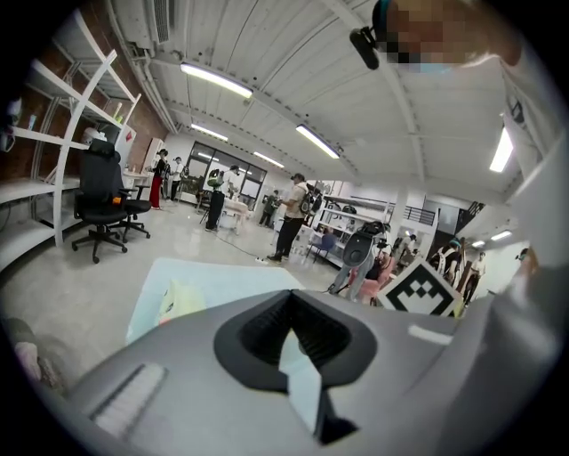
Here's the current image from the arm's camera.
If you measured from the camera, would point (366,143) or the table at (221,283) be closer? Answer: Looks like the table at (221,283).
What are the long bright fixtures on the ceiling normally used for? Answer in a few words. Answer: Lighting the room
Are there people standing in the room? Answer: Yes, several people are standing in the room.
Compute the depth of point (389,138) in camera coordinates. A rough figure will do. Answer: Maybe 1.9 m.
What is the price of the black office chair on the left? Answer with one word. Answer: Unknown
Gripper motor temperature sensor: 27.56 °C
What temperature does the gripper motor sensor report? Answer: The gripper motor sensor reports 27.56 °C.
